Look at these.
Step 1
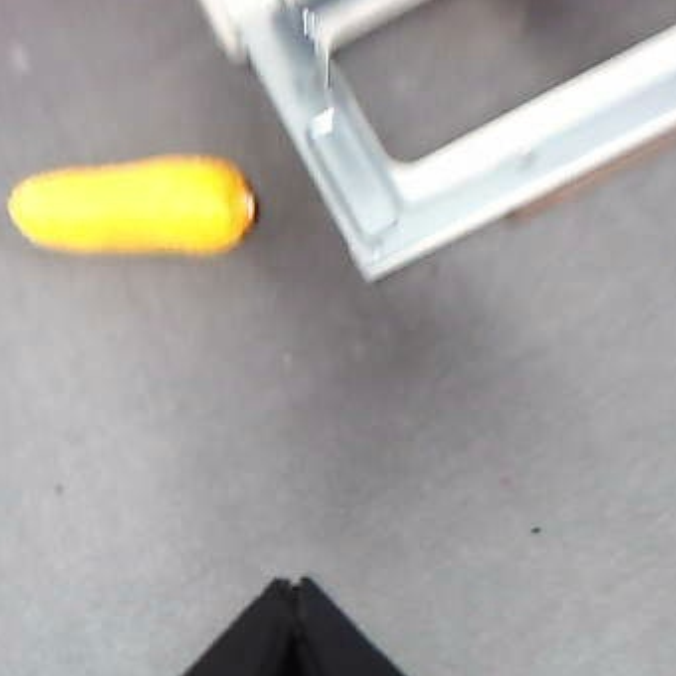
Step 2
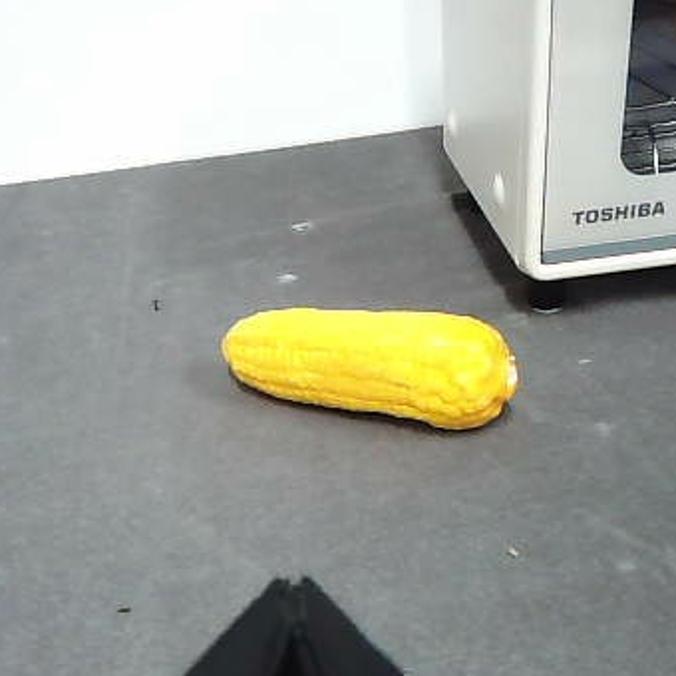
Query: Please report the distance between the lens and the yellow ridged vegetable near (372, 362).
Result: Approximately 36.7 centimeters
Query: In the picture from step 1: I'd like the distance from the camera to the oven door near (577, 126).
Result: Approximately 39.7 centimeters
